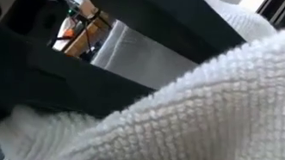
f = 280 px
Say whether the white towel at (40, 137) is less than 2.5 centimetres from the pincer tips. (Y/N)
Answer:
N
